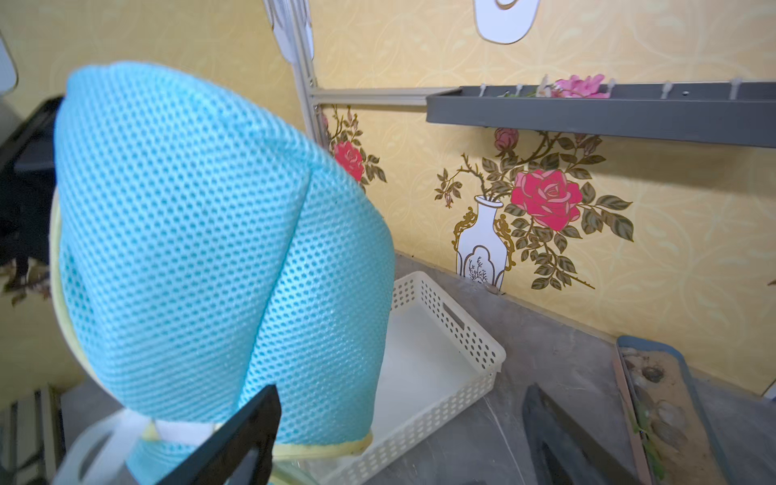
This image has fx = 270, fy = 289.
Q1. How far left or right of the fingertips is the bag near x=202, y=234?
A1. Left: 7.3 cm

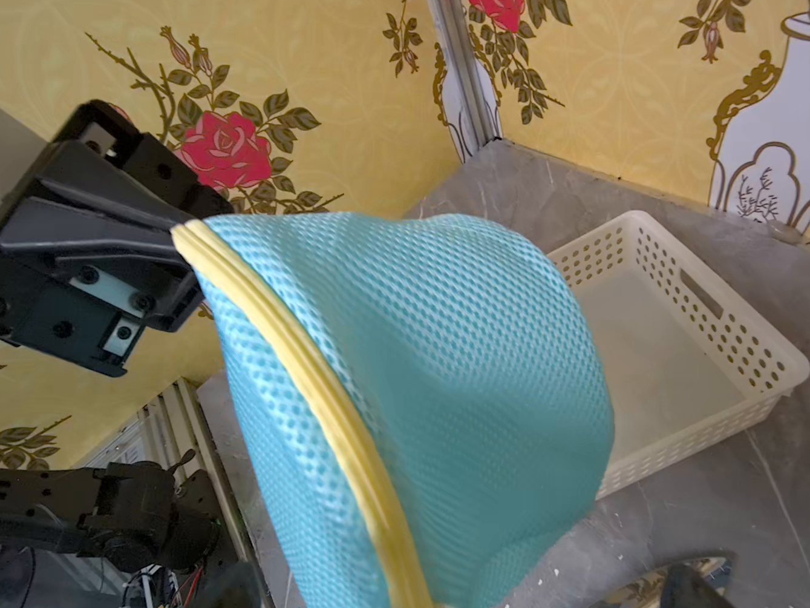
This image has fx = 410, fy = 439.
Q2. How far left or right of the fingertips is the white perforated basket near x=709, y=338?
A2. Right: 27.1 cm

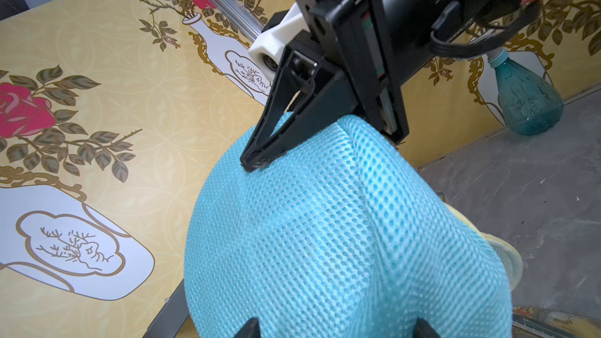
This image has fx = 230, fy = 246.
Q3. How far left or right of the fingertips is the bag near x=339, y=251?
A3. Right: 0.4 cm

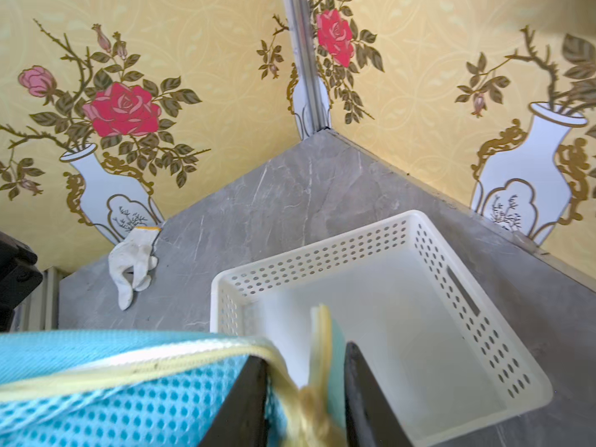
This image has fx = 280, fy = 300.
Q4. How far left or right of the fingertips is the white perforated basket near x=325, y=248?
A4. Right: 3.6 cm

